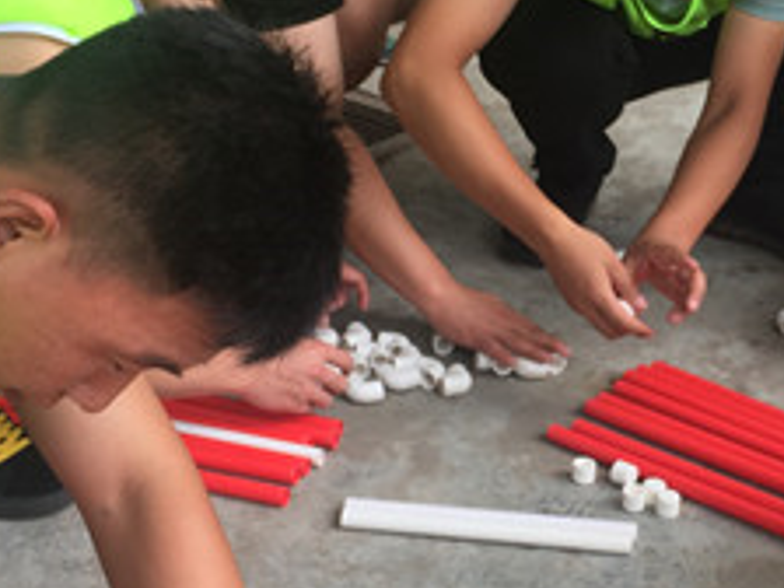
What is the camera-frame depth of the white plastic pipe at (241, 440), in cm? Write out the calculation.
Edges: (175, 423), (325, 458)
Real span across the line of sight ≈ 24.8 cm
Apparent span = sqrt((325 - 175)^2 + (458 - 423)^2) = 154 px
Focal length ≈ 1530 px
Distance = focal length * real span / apparent span = 1530 * 24.8 / 154 = 246.4 cm
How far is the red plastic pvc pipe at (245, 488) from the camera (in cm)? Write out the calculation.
Edges: (201, 480), (290, 499)
Real span across the line of sight ≈ 14.2 cm
Apparent span = sqrt((290 - 201)^2 + (499 - 480)^2) = 91 px
Distance = focal length * real span / apparent span = 1530 * 14.2 / 91 = 238.7 cm
